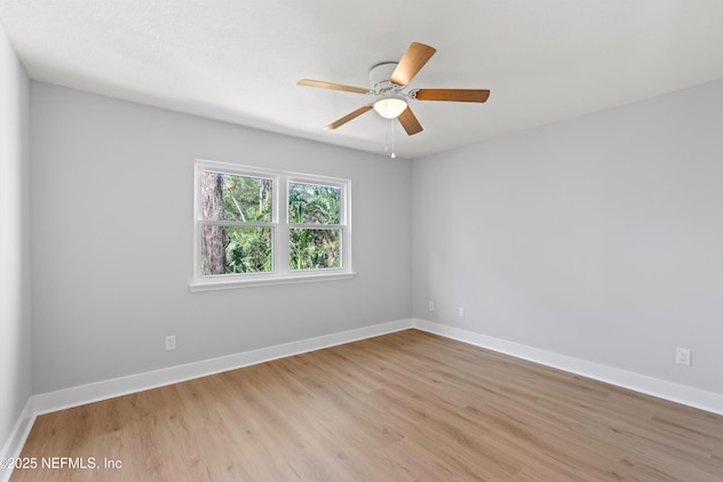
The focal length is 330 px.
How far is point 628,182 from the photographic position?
2911 mm

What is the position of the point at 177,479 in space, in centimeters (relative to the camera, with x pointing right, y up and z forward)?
(-99, -129, 178)

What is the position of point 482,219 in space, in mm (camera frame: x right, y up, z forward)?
(1470, 258, 4029)

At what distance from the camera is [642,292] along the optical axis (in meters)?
2.83

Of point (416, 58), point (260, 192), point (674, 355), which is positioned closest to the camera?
point (416, 58)

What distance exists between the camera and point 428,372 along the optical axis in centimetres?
322

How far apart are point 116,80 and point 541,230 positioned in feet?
13.2

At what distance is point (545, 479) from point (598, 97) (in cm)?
287

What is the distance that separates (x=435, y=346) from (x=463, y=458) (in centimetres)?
207

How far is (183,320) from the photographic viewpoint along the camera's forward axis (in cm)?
305

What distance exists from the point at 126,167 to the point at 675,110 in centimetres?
455

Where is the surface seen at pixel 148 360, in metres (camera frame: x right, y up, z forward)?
(-1.86, -1.04, 2.87)

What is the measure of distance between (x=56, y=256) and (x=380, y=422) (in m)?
2.73

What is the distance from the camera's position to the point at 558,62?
2214 mm

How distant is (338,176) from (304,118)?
1.07 meters

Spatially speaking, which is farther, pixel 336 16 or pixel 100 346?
pixel 100 346

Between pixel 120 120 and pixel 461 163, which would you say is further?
pixel 461 163

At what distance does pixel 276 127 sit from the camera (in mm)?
3449

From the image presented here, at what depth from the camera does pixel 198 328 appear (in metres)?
3.13

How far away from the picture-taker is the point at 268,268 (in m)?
3.71

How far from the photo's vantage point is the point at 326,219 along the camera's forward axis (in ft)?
13.8

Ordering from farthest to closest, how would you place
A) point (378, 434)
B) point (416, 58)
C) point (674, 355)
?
1. point (674, 355)
2. point (378, 434)
3. point (416, 58)
